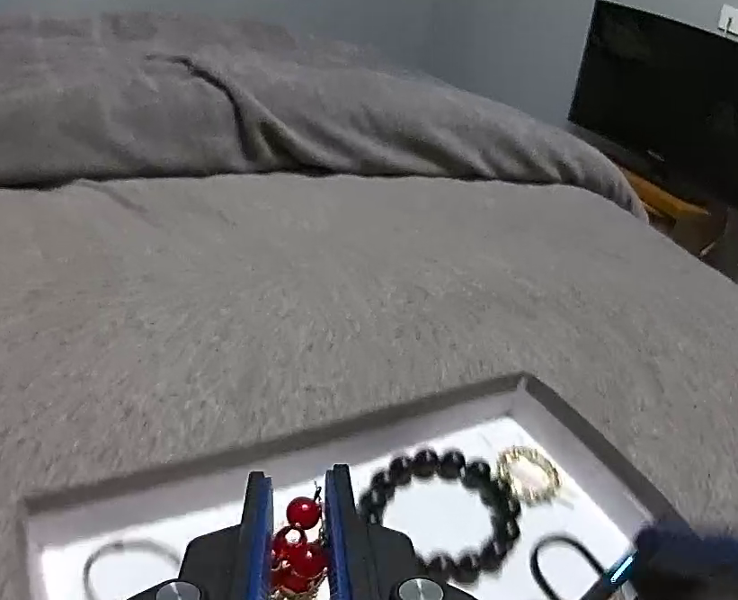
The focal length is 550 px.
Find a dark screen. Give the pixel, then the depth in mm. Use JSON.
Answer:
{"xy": [684, 105], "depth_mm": 1331}

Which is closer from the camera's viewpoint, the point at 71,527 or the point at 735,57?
the point at 71,527

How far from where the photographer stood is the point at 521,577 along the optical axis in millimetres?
239

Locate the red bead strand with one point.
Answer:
(299,564)

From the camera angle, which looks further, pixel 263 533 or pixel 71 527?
pixel 71 527

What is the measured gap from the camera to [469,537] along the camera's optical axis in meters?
0.256

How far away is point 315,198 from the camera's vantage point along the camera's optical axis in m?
0.610

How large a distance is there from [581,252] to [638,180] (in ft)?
3.152

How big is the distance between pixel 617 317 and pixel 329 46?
961 millimetres

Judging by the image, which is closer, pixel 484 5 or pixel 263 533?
pixel 263 533

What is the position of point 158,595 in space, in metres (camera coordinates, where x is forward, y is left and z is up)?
(0.071, 0.031, -0.045)

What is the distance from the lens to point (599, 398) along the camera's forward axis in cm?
38.7

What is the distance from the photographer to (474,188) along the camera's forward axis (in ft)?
2.515

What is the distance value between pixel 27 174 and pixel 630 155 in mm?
1589

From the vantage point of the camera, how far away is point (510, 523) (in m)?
0.258

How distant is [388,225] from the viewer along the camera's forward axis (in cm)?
58.3

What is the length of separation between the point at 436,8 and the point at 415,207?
215.8cm

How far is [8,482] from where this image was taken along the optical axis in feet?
0.718

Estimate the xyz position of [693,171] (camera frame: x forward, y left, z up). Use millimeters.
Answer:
(1351, -923, 378)
